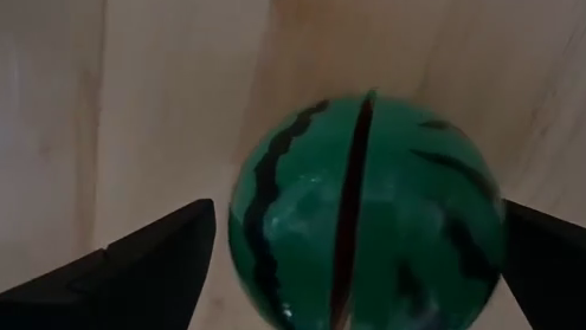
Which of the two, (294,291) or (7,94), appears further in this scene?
(7,94)

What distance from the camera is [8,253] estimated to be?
0.512 feet

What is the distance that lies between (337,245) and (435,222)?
0.062 feet

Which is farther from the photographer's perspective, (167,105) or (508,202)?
(167,105)

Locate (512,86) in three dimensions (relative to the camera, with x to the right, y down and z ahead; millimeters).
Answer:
(66, -24, 110)

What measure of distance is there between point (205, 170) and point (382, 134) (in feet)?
0.244

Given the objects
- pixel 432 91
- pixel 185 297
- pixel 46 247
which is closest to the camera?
pixel 185 297

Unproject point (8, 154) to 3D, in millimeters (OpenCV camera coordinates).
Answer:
(-97, -4, 137)

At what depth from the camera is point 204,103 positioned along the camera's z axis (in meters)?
0.122

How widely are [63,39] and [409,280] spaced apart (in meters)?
0.119

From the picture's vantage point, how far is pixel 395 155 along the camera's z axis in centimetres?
7.3

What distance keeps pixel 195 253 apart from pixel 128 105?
58mm

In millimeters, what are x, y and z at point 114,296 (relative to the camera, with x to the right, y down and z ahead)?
(-29, 22, 65)

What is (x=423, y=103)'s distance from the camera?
0.379 ft

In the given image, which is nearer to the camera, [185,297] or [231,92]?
[185,297]

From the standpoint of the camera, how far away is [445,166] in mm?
74

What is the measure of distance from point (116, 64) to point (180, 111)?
2.3cm

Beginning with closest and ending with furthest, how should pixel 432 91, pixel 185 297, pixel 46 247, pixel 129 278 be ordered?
pixel 129 278, pixel 185 297, pixel 432 91, pixel 46 247

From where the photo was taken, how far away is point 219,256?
0.482 feet

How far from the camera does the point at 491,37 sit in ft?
0.346

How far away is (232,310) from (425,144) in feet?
0.375

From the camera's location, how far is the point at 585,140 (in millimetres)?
115

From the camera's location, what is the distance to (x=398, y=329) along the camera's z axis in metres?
0.075
